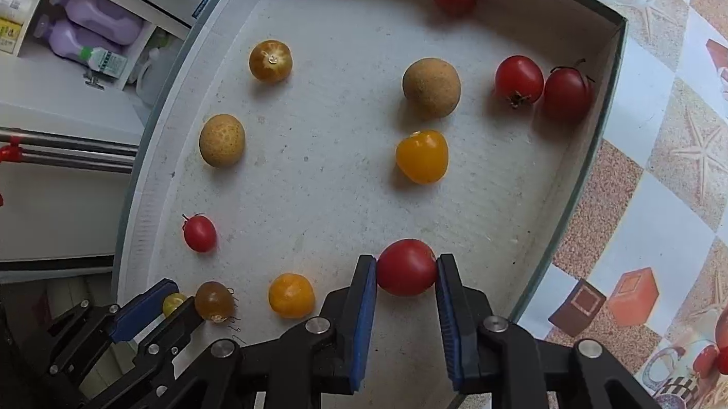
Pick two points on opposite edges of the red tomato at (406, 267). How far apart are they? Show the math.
Real size: about 2.2 cm
Opposite edges: (406, 238), (406, 296)
Size in the image = 296 - 238 = 58 px
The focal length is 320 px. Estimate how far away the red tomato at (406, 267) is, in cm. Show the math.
Depth = focal length * real size / size in the image = 320 * 2.2 / 58 = 12.1 cm
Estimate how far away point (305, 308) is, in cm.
13.2
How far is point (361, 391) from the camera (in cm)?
13.7
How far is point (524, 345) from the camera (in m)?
0.066
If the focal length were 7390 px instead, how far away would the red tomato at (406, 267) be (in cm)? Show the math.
Depth = focal length * real size / size in the image = 7390 * 2.2 / 58 = 280.3 cm
